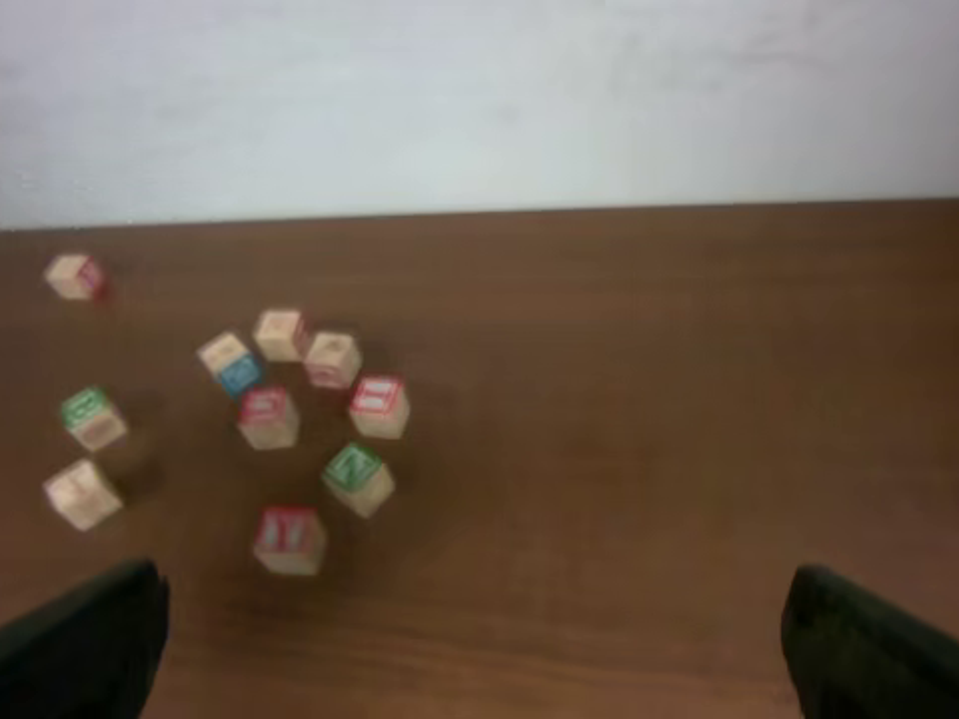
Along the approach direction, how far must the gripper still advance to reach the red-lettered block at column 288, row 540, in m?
0.235
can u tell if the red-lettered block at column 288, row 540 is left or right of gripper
left
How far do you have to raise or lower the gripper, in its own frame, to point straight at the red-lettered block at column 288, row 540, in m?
down: 0.190
